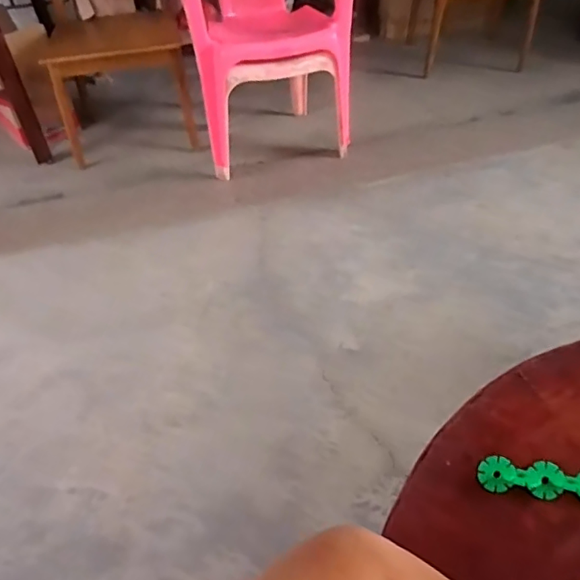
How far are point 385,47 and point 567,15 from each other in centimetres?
79.4

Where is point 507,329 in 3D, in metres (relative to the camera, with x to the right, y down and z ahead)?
(0.497, 0.087, 1.201)

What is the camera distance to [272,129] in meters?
1.912

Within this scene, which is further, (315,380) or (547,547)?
(315,380)

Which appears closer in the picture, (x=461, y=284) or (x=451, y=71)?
(x=461, y=284)

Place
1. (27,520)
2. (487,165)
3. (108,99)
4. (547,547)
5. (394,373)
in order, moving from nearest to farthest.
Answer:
(547,547), (27,520), (394,373), (487,165), (108,99)

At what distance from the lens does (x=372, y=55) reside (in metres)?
2.348

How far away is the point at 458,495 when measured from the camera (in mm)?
489

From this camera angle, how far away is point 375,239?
1.486 metres

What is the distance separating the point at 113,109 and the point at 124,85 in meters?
0.109

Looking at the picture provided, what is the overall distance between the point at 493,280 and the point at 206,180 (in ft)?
3.113

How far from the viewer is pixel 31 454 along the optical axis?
108.9cm

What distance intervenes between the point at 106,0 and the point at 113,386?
1.372 metres

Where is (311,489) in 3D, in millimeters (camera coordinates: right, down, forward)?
(42, 392, 1058)

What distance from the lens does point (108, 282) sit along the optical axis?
1.369 m

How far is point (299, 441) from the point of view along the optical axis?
3.668ft

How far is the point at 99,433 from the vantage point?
3.666 feet

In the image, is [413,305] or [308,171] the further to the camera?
[308,171]

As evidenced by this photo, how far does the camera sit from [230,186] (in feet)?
5.499

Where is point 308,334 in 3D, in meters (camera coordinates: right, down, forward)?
(0.044, 0.105, 1.256)

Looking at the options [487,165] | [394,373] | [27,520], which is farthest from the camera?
[487,165]

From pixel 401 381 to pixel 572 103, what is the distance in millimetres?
1438

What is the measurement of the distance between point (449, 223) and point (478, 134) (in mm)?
533
